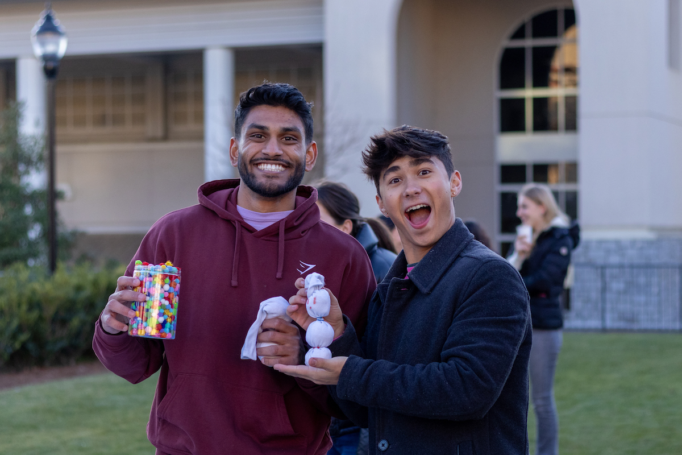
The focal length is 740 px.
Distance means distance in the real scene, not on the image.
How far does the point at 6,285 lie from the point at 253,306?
9.23 meters

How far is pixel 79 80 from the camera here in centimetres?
2775

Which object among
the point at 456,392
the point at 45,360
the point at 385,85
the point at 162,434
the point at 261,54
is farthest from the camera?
the point at 261,54

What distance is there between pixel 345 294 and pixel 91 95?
88.2 ft

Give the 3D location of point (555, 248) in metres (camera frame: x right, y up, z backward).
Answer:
(1.95, -0.19, -6.70)

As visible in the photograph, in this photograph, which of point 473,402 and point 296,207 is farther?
point 296,207

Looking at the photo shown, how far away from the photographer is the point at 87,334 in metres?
11.4

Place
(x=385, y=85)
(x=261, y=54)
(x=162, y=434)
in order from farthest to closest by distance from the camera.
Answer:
(x=261, y=54) > (x=385, y=85) > (x=162, y=434)

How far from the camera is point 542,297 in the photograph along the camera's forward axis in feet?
21.0

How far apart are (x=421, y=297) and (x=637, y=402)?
23.8 feet

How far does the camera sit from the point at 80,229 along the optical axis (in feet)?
88.4

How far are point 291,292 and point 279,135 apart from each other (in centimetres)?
65

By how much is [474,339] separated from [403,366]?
10.1 inches

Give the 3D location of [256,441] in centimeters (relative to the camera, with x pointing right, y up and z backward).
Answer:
(-33, -82, -282)

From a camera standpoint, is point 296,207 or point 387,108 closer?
point 296,207

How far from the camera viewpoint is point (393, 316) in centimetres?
262

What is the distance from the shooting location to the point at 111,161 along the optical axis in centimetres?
2769

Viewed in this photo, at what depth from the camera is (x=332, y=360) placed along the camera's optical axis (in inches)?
98.2

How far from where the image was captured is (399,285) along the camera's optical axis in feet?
8.59

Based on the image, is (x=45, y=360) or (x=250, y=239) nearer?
(x=250, y=239)

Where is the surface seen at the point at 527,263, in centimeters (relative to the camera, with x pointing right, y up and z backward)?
(173, -33, -682)

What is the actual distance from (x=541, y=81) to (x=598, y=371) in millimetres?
12967

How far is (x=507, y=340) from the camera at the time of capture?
7.50 feet
